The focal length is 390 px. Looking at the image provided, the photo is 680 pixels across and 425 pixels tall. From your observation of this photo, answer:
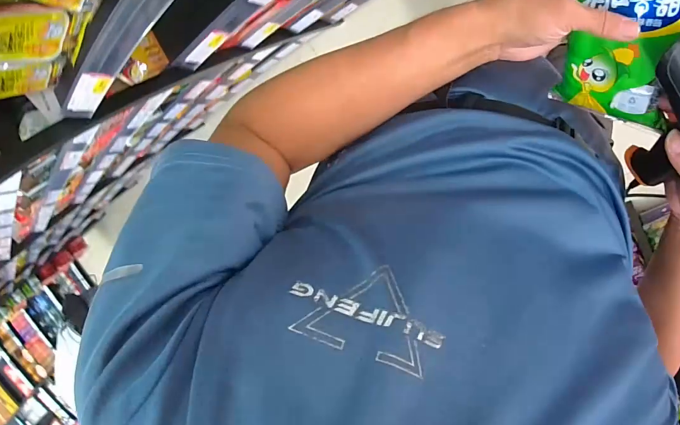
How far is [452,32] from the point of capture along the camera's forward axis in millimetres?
253

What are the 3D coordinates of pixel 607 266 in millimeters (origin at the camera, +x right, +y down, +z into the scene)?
(188, 44, 228)

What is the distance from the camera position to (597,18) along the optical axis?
19.9cm

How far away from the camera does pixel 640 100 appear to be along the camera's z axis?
24.3 centimetres

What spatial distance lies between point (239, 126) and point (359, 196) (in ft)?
0.43

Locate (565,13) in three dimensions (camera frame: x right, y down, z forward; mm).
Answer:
(148, -131, 201)

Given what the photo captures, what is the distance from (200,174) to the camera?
212 millimetres

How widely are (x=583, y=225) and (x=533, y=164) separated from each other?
57mm

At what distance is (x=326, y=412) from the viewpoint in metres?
0.14

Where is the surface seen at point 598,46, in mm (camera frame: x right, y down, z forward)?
(201, -127, 234)

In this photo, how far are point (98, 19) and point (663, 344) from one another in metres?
0.71

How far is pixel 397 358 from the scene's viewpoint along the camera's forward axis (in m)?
0.16

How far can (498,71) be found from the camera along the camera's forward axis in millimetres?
327

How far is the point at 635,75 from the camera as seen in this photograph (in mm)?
228

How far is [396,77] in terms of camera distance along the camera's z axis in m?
0.28
